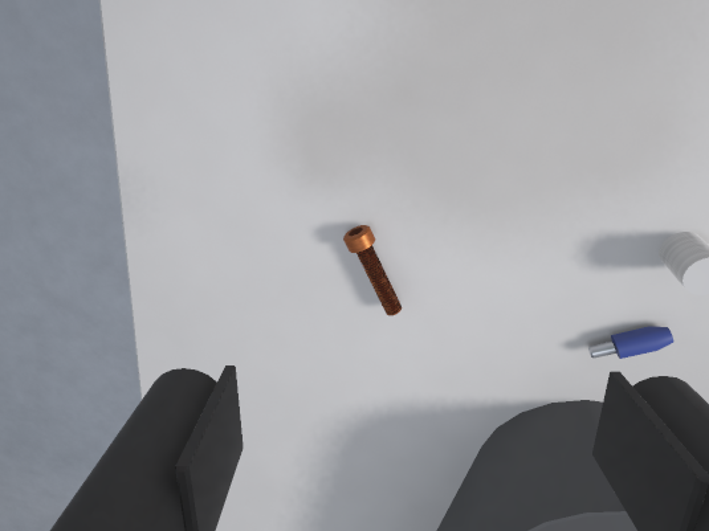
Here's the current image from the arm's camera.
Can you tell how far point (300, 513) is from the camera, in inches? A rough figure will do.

12 in

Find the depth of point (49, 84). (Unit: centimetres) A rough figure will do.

91 cm

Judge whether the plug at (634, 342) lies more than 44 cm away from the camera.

no

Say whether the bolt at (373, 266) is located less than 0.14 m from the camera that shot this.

no

